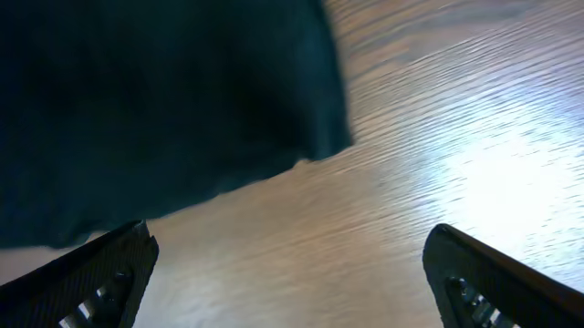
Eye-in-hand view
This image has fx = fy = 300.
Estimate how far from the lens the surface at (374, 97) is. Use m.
0.140 metres
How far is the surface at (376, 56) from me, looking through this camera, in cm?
13.3 centimetres
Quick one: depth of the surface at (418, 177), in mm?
152 millimetres
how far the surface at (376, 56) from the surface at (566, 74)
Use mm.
84 millimetres
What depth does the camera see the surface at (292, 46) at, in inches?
5.3 inches
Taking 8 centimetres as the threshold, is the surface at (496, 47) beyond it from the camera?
yes
